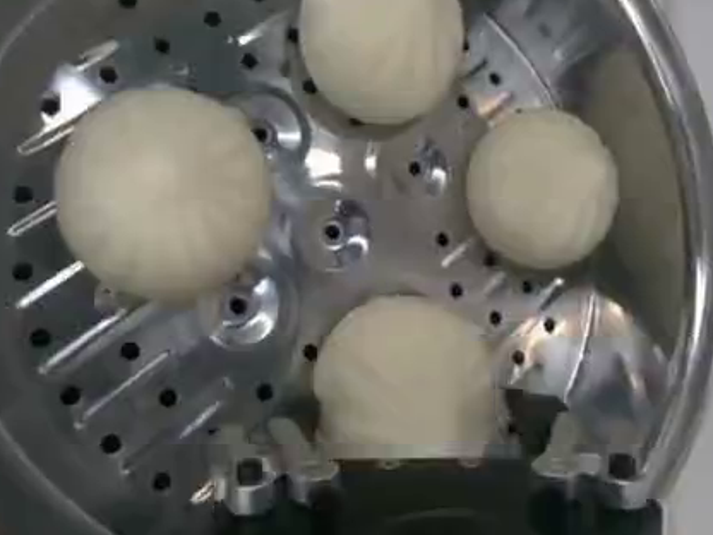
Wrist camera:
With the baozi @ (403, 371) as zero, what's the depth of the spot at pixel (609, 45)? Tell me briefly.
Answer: By about 0.040 metres.
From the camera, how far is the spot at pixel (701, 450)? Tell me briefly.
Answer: 0.415 metres, roughly.
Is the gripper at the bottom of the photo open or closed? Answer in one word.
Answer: Open
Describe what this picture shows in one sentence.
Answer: Four round, pale buns sit on a shiny metal surface dotted with holes, with the dark gripper at the bottom edge.
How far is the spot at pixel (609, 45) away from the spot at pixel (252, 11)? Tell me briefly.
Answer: Around 0.159 metres.
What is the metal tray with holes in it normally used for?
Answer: It is normally used for holding food while it is steamed.
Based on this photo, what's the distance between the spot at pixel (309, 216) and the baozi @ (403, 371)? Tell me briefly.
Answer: Looks like 0.083 metres.
